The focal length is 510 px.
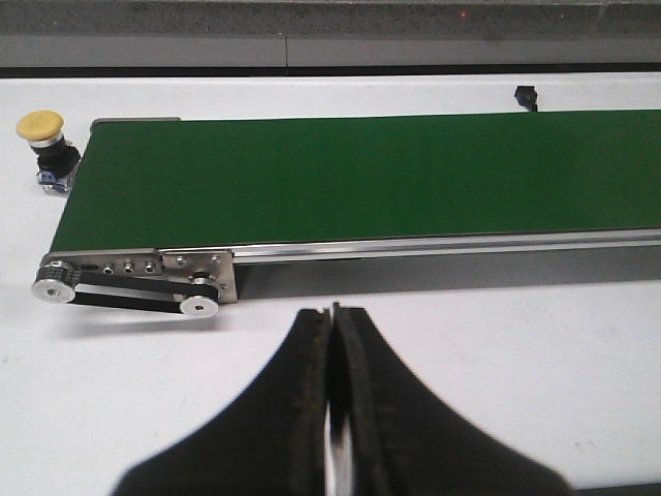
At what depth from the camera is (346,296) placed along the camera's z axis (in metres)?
0.432

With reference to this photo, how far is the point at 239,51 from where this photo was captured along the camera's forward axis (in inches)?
24.34

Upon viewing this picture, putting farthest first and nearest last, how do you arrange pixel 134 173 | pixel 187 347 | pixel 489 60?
pixel 489 60
pixel 134 173
pixel 187 347

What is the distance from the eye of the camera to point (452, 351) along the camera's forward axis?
400 mm

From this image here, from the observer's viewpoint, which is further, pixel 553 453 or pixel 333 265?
pixel 333 265

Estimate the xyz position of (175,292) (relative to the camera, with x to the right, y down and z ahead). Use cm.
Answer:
(-11.3, 4.9, 36.7)

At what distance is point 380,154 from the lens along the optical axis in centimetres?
44.5

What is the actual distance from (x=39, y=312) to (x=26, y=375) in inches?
2.12

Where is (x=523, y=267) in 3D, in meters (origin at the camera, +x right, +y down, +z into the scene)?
(0.173, 0.038, 0.458)

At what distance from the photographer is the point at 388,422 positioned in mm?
71

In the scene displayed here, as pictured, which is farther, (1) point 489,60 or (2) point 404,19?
(1) point 489,60

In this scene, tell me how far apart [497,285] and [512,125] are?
0.152m

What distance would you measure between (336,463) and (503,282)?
37.3 cm

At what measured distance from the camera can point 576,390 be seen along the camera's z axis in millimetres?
383

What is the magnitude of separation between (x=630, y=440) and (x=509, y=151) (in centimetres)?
24.2

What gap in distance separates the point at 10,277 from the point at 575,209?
469 millimetres

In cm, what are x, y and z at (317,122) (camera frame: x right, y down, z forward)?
(-1.3, -9.5, 47.1)

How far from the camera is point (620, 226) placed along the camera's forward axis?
397 millimetres

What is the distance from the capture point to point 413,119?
18.82 inches

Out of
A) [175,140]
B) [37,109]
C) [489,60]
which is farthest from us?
[489,60]

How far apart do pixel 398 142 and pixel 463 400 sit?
0.729 feet

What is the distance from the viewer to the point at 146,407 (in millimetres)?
362

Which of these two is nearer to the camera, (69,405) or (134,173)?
(69,405)
